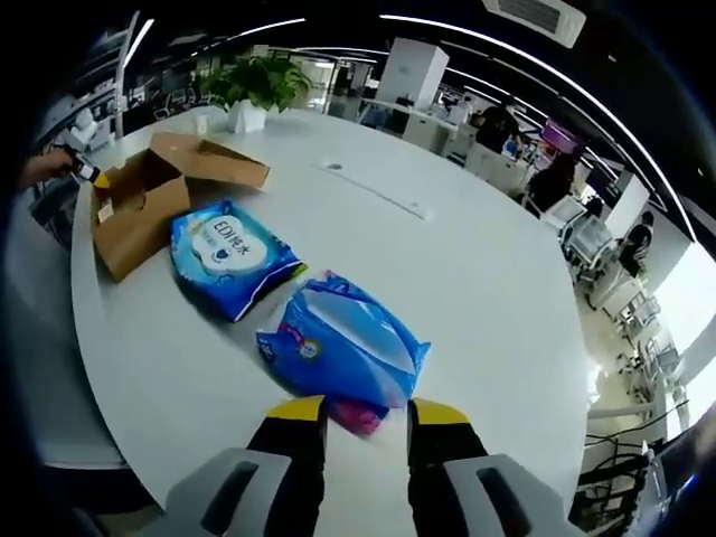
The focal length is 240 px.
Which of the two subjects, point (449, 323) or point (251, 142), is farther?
point (251, 142)

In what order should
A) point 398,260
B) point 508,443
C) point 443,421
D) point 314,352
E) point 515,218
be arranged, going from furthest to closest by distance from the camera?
point 515,218 > point 398,260 > point 508,443 > point 314,352 > point 443,421

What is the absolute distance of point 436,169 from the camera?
707 mm

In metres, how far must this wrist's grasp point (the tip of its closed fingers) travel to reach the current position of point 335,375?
0.050

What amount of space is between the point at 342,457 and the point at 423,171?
0.721 metres

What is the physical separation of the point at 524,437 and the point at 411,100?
5.496m

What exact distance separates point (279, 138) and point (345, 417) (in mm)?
760

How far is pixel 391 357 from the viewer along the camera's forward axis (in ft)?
0.548

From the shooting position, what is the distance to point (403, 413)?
19.8cm

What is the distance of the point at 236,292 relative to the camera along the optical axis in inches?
7.71

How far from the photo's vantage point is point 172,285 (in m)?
0.213

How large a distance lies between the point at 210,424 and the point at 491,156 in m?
2.928

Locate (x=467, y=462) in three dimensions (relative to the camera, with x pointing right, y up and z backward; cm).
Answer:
(3.1, -5.4, -5.4)

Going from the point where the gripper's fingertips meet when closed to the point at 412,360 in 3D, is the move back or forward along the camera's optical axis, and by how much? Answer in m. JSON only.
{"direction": "forward", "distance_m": 0.043}

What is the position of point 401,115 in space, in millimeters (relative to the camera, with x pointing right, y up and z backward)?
(609, 3123, -3427)

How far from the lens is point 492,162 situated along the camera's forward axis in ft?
6.955

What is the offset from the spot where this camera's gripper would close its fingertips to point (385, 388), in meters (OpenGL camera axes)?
(0.001, -0.016, -0.029)

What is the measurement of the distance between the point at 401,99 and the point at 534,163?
3.165m

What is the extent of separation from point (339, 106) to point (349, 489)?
6.233 m

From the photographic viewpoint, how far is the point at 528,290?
386mm

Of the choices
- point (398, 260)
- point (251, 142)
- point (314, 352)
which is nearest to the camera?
point (314, 352)

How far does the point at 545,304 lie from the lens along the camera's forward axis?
37.4 cm

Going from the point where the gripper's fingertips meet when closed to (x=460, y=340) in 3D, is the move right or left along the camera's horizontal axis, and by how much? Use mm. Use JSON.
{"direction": "right", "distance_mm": 102}

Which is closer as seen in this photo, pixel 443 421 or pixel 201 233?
pixel 443 421

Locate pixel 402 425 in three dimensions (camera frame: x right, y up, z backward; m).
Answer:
(0.032, -0.126, -0.189)

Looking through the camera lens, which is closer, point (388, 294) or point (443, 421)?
point (443, 421)

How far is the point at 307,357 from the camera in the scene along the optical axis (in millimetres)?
168
